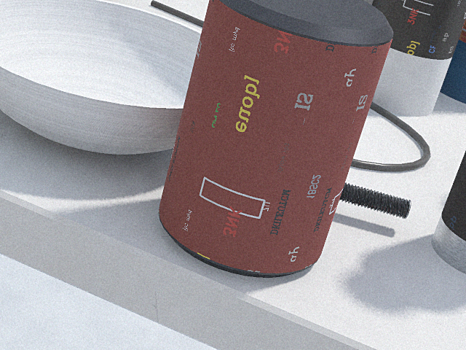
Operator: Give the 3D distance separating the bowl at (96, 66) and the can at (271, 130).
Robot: Straight line: 19.6 cm.
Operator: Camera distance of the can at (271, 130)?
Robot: Roughly 36.8 cm.
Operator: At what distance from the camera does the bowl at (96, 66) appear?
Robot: 53.7 cm or so.
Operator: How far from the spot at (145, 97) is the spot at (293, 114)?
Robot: I'd say 18.0 cm.
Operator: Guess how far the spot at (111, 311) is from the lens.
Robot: Estimated at 171.4 cm.
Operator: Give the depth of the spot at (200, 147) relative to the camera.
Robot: Approximately 38.4 cm.
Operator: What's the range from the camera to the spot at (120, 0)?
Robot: 69.9 cm from the camera.
